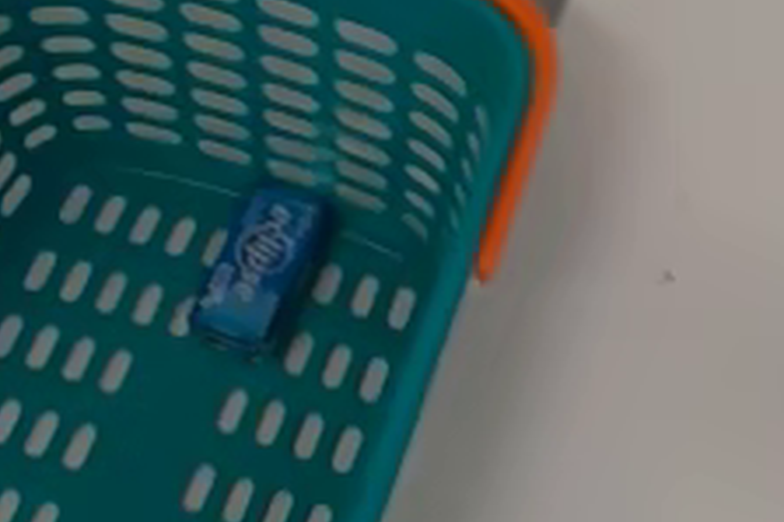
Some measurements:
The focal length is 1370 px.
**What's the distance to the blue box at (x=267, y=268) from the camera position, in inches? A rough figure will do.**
24 in

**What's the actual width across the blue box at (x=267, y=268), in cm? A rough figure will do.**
4 cm

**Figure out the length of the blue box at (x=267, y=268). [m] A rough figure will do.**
0.08 m

